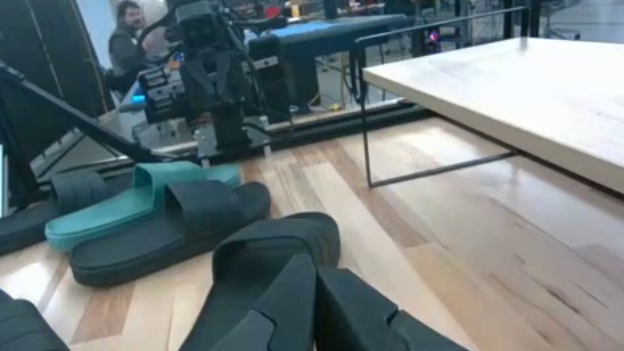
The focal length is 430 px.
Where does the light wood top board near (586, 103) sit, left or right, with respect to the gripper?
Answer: right
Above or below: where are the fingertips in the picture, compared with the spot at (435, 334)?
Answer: above
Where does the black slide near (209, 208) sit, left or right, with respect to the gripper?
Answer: left
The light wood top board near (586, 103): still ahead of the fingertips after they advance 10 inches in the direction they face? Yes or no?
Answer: no
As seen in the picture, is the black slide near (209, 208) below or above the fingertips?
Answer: above
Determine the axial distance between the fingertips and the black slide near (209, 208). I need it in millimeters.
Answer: 337 millimeters
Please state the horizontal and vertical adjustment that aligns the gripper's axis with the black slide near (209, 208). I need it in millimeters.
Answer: 79 millimeters left, 122 millimeters down
